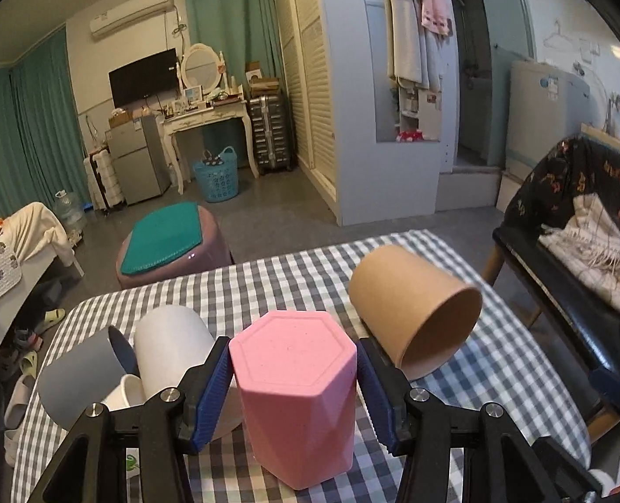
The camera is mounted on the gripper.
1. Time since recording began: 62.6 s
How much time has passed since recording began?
62.6 s
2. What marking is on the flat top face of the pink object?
A hexagon outline
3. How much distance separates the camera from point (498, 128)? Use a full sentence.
From where the picture was taken, point (498, 128) is about 129.3cm away.
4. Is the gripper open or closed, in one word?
Closed
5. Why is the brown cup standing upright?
It isn't; it's lying on its side.
